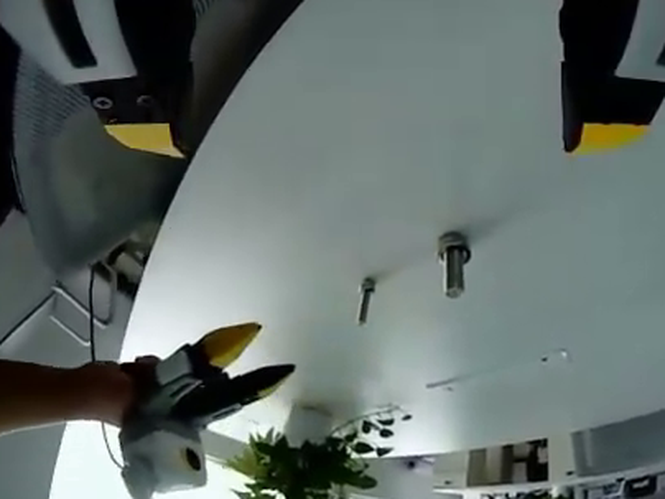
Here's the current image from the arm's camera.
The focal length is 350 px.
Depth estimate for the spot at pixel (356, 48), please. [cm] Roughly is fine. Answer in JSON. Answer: {"value_cm": 23}
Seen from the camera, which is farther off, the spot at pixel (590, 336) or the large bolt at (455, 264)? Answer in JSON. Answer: {"value": "spot at pixel (590, 336)"}
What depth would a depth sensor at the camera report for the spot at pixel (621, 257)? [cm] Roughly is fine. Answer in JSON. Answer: {"value_cm": 29}
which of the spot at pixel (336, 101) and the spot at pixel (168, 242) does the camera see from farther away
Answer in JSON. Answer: {"value": "spot at pixel (168, 242)"}
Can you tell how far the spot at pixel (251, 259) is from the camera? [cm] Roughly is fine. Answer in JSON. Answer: {"value_cm": 45}
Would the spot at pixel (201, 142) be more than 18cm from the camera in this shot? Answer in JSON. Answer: {"value": true}
